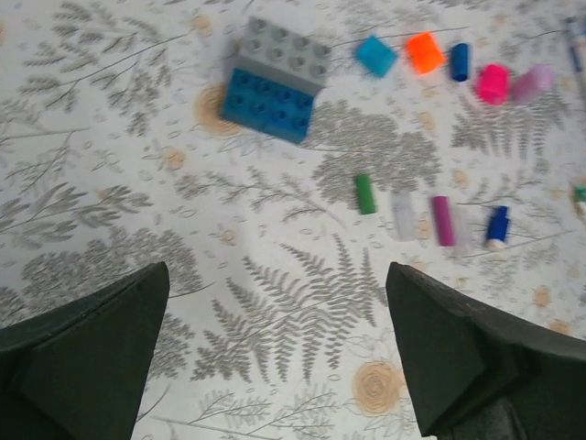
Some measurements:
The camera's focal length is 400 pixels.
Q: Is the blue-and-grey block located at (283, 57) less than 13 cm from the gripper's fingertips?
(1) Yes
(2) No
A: (2) No
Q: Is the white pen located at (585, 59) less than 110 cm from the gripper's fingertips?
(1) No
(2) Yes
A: (2) Yes
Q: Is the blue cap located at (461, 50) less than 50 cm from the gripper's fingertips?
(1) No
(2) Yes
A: (2) Yes
